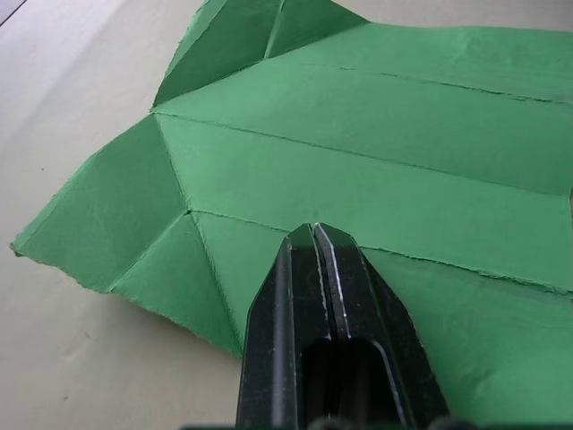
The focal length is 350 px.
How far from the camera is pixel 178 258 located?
4.01 inches

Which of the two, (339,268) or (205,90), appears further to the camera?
(205,90)

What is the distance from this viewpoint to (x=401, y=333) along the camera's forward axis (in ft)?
0.198

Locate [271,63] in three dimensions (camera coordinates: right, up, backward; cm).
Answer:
(-0.7, 6.4, -14.9)

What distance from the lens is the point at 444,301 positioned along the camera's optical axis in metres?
0.092

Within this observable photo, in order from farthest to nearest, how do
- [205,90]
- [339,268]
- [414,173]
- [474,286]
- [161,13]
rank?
[161,13] > [205,90] > [414,173] > [474,286] > [339,268]

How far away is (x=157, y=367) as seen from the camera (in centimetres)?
9.5

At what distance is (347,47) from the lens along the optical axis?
0.150 metres

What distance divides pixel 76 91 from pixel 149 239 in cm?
9.9

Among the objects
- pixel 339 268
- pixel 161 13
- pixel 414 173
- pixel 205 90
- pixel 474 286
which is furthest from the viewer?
pixel 161 13

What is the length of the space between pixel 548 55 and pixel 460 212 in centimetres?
8.5

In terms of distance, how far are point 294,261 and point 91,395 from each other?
0.070 m

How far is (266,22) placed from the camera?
0.153 meters

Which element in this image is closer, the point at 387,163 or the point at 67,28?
the point at 387,163

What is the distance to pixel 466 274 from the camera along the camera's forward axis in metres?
0.095

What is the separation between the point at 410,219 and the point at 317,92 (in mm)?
65

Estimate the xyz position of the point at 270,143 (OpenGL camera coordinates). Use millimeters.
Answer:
(-6, 25, -127)

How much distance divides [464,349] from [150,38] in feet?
0.603

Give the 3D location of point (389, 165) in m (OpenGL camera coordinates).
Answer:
(0.035, 0.017, -0.119)

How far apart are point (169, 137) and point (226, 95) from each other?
0.029 metres

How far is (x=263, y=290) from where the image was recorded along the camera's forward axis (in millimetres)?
70

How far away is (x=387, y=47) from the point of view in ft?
0.485

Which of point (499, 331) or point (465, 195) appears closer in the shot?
point (499, 331)
